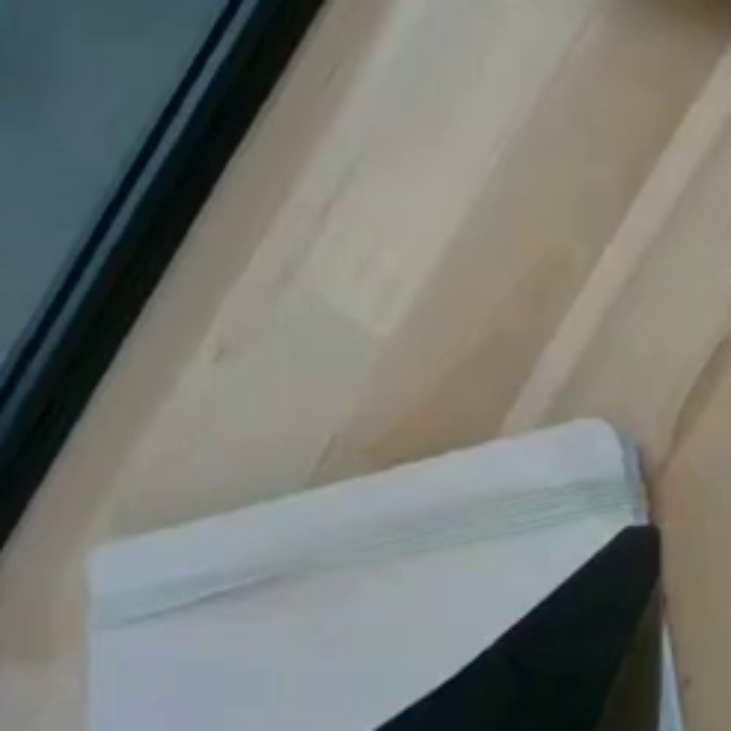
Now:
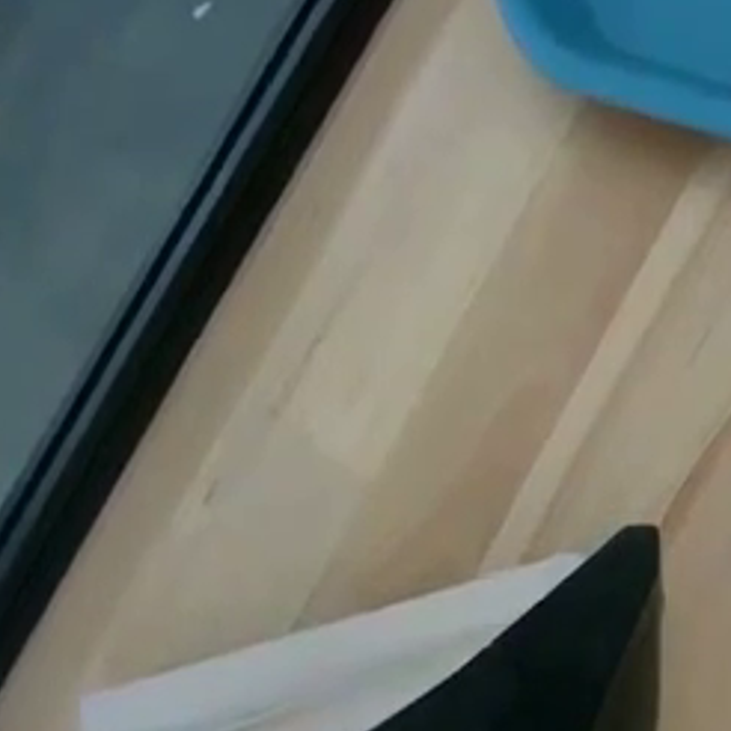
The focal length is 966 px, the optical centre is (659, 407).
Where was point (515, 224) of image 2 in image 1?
[546, 80]
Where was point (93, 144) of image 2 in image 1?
[99, 17]
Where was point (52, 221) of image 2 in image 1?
[57, 96]
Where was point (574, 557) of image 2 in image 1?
[597, 424]
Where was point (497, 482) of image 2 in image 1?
[519, 348]
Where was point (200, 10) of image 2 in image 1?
out of view
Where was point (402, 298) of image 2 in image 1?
[424, 155]
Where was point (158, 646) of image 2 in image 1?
[167, 503]
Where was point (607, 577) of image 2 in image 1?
on the gripper
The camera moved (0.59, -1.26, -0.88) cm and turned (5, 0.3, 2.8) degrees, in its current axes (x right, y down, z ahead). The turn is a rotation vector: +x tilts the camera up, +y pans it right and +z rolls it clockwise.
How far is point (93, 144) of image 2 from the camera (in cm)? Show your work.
Same point in image 1: (99, 17)
Lens distortion: small
With the camera's turn undone = (99, 17) rotated by (-5, -0.3, -2.8) degrees = (93, 138)
Shift in y = 138 - 144 = -6 px, too small to triangulate
Estimated depth: about 182.1 cm
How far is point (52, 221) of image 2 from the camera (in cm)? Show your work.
Same point in image 1: (57, 96)
Lens distortion: too large to triangulate
Estimated depth: about 180.7 cm
